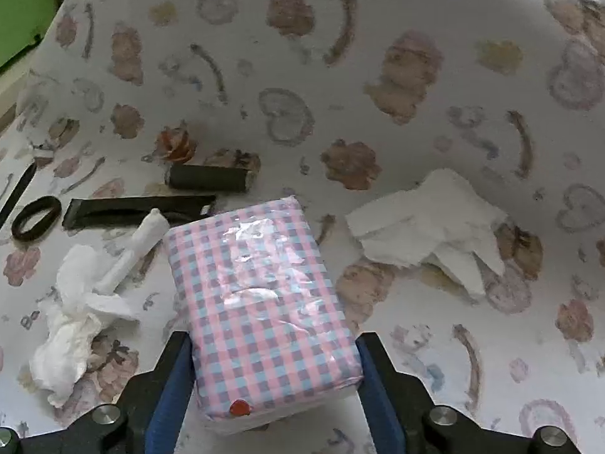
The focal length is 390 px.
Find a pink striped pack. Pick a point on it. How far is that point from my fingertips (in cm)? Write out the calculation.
Where the fingertips would meet: at (278, 347), depth ≈ 12.9 cm
Pink striped pack: at (273, 343), depth ≈ 10.6 cm
Ahead = object depth − fingertip depth = 10.6 − 12.9 = -2.3 cm
Right of the fingertips ≈ -0.1 cm
Down from the fingertips ≈ -0.7 cm
Distance = √(ahead² + right² + down²) = √((-2.3)² + (-0.1)² + (-0.7)²) = 2.4 cm
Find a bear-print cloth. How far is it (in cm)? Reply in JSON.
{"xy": [496, 1], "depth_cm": 10.4}
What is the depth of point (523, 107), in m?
0.13
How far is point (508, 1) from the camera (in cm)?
10.2
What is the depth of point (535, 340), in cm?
14.3
